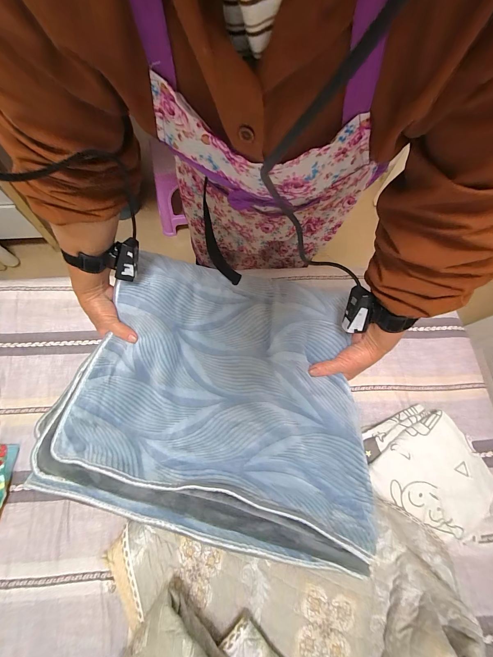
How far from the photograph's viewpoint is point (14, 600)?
42.7 cm

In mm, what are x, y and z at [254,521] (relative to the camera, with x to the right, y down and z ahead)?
(11, 268, 360)

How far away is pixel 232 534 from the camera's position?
1.269 feet

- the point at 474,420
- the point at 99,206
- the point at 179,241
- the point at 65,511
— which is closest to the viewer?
the point at 99,206

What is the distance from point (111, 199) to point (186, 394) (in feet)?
1.045

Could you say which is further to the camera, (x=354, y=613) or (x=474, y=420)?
(x=474, y=420)

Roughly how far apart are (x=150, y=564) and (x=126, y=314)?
0.407 metres

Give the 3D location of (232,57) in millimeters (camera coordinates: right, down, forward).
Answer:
(-8, -162, 155)

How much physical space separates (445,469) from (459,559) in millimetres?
173

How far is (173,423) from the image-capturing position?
1.460 ft

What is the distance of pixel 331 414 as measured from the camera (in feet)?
1.318

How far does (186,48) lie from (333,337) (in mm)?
400

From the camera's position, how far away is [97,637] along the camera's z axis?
1.374 feet

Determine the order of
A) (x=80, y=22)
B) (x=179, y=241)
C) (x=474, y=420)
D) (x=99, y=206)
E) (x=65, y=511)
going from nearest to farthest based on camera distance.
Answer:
(x=80, y=22)
(x=99, y=206)
(x=65, y=511)
(x=474, y=420)
(x=179, y=241)

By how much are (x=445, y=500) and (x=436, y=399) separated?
19.3 centimetres

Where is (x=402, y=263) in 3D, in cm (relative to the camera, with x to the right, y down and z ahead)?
(18.8, -7.9, 31.3)

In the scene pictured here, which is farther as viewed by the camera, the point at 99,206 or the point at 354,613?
the point at 354,613

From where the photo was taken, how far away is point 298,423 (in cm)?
41.1

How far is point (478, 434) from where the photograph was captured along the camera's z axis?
546 mm

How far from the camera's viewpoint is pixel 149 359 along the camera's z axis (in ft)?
1.514

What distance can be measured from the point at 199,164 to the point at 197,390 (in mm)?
345

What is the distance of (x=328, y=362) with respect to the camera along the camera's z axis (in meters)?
0.441
